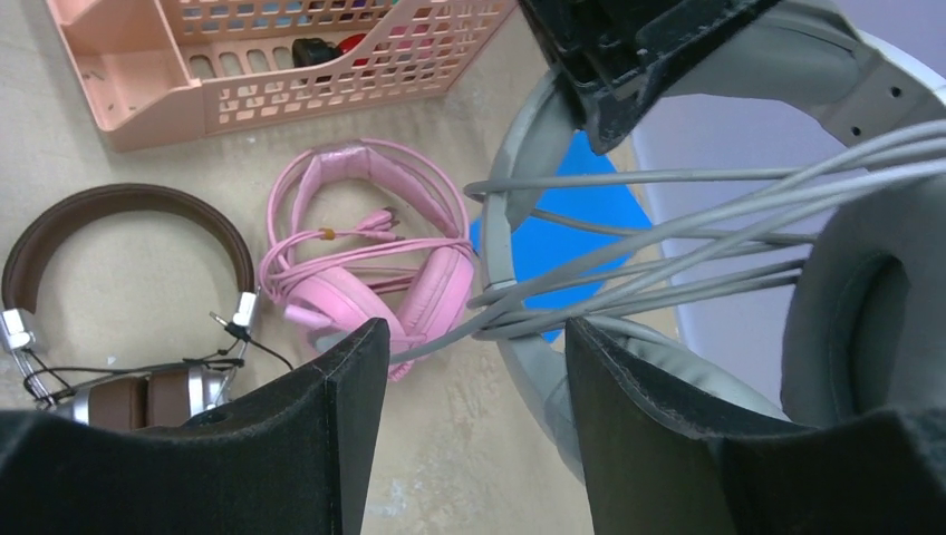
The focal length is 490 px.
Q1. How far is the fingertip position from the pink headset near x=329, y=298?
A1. 0.227 m

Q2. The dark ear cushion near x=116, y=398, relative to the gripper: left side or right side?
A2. Left

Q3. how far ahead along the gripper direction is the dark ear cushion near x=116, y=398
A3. 0.047 m

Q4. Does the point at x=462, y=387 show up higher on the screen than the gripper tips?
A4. No

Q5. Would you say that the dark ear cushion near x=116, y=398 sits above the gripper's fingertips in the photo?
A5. No

